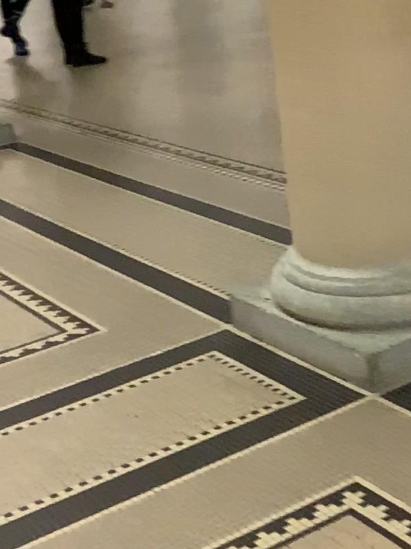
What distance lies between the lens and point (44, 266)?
14.2ft

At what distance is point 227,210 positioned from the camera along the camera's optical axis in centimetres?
472

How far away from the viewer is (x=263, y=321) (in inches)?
136

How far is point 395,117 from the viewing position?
2918mm

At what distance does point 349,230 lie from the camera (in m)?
3.06

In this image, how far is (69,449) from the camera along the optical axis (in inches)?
112

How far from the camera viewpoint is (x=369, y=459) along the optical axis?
2593 mm

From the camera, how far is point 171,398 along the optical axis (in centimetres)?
306

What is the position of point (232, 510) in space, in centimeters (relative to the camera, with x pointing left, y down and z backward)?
(-6, 54, -246)

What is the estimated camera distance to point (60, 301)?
3.93 metres
